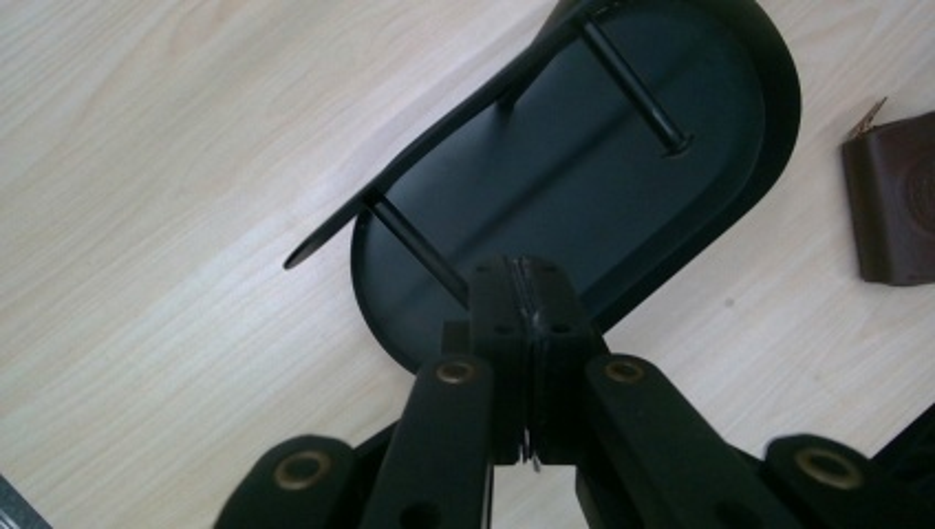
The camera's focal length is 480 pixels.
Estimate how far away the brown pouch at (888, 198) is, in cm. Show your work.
True span ~ 9.9 cm
Edges: (888, 124), (888, 283)
Span in pixels = 283 - 124 = 159 px
Depth = focal length * true span / span in pixels = 480 * 9.9 / 159 = 29.9 cm
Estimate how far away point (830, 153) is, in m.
0.32
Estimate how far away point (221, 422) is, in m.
0.28
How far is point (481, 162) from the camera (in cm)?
29.3
